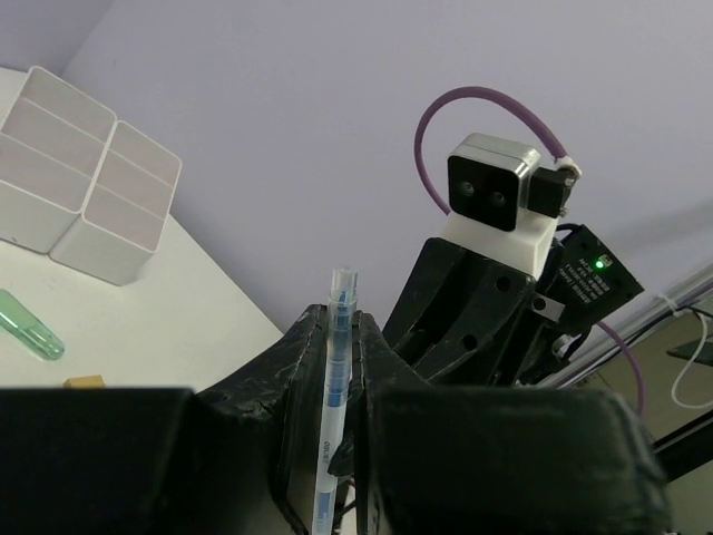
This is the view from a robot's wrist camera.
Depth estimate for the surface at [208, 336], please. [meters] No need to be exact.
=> 0.63
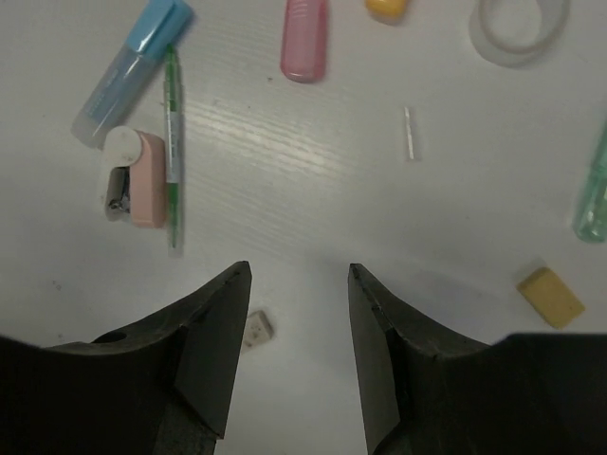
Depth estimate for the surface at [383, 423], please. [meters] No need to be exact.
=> 0.08
